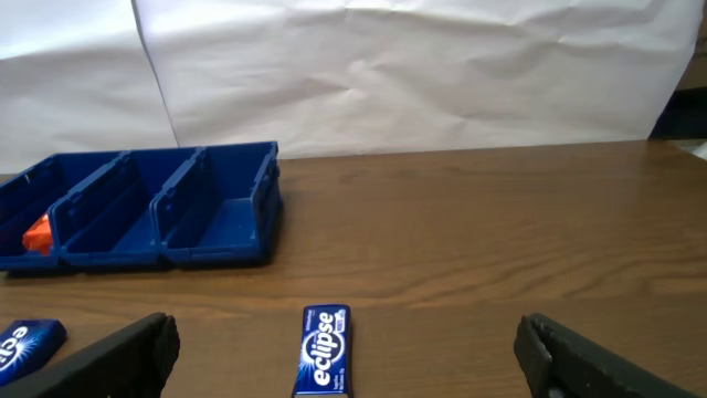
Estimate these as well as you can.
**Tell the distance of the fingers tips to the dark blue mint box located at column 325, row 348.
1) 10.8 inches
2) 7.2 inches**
2)

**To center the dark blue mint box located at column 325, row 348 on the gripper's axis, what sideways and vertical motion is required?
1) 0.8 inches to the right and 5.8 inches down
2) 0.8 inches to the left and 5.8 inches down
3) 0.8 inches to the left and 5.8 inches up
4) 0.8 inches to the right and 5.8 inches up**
2)

